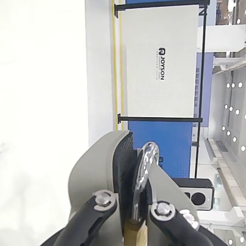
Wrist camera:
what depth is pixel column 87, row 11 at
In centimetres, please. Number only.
226.4
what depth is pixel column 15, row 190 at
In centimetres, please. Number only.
36.9
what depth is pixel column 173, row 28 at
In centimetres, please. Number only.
285.1
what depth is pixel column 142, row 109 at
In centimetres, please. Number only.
319.6
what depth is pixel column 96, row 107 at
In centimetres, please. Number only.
260.5
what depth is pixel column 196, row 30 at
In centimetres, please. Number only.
277.8
